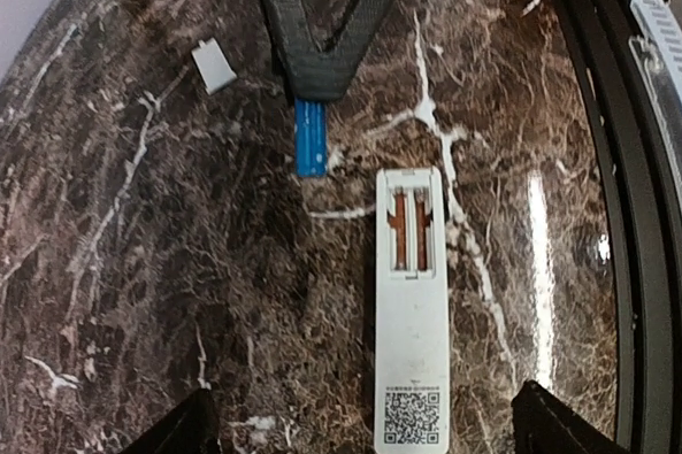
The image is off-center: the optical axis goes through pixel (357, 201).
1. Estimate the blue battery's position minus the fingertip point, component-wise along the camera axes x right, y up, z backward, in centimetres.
(-1.8, 7.7, -3.4)
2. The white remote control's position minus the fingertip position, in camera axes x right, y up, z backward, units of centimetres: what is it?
(2.3, 0.1, -9.0)
